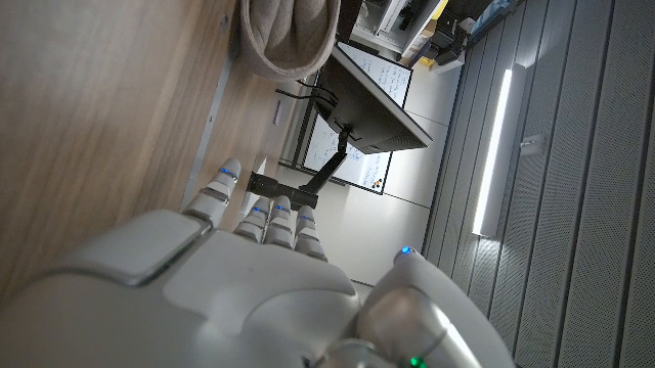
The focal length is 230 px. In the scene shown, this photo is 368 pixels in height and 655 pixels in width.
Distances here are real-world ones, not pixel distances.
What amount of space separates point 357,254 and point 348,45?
6.131 feet

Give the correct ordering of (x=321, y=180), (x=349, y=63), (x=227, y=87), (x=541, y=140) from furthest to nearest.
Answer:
1. (x=541, y=140)
2. (x=321, y=180)
3. (x=349, y=63)
4. (x=227, y=87)

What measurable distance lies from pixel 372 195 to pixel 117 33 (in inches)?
90.34

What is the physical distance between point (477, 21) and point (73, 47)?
3.237 meters

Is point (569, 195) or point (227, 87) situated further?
point (569, 195)

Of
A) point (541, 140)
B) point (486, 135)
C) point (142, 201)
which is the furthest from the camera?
point (486, 135)

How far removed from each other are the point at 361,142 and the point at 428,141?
290 millimetres

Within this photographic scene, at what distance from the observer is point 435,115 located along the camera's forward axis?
8.065 ft

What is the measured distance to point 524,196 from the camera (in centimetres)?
149.5

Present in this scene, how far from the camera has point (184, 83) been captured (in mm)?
184

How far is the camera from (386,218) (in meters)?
2.334

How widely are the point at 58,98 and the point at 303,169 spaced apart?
2036 mm

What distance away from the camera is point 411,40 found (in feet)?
6.916

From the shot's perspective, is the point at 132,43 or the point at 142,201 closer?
the point at 132,43

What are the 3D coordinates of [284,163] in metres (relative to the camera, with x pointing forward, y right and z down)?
(2.145, -0.370, -0.232)

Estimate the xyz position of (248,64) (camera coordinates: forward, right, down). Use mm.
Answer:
(273, -90, -139)

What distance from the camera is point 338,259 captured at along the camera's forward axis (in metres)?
2.270

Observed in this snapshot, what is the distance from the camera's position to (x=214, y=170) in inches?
11.73

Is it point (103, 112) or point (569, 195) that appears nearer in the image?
point (103, 112)

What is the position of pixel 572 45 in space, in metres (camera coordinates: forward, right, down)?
(1.445, 1.588, -0.849)

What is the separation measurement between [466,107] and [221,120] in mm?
2658

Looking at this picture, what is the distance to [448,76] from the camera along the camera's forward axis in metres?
2.496

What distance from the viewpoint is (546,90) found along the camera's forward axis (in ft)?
5.062
